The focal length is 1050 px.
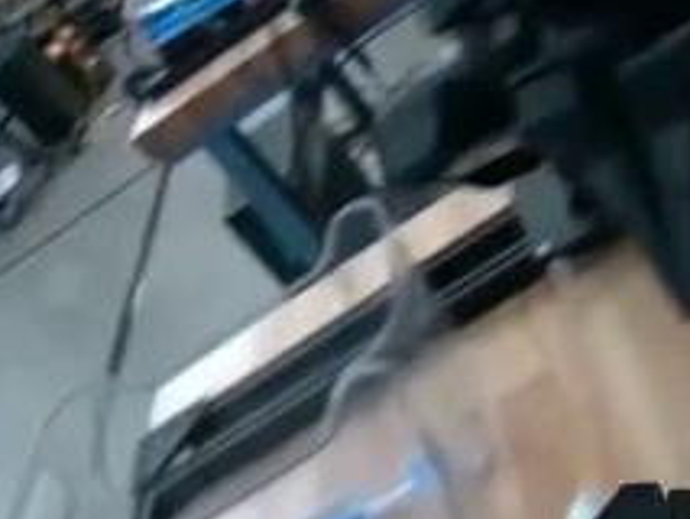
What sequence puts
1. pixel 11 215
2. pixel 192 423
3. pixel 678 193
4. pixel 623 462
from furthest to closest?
1. pixel 11 215
2. pixel 192 423
3. pixel 623 462
4. pixel 678 193

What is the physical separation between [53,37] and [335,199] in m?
4.292

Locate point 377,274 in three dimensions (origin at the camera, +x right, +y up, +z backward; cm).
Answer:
(2.6, -1.1, -77.7)

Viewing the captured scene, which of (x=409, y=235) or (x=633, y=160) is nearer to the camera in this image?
(x=633, y=160)

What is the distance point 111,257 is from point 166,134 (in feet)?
9.547

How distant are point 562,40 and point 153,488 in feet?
1.641

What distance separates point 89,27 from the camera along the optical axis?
6.041 metres

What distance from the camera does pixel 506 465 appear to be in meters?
0.537

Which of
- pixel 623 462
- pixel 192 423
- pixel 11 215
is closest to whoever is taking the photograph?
pixel 623 462

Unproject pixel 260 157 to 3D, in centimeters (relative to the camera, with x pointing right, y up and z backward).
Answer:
(-12.8, 16.5, -182.8)

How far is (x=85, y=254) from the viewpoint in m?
4.809

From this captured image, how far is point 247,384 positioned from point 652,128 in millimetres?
506

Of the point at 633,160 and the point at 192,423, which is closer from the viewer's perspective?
the point at 633,160

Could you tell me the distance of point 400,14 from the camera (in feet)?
5.359

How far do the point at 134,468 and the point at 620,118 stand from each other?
529mm

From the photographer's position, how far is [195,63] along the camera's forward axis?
1.813 m

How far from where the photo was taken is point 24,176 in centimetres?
616.8

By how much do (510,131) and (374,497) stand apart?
0.960ft

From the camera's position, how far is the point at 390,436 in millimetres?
622

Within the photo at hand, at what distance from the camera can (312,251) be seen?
184.8cm

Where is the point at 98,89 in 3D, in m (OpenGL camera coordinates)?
(-1.267, 0.891, -6.150)

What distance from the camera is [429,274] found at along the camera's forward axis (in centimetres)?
71.8

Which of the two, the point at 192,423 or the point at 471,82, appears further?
the point at 192,423
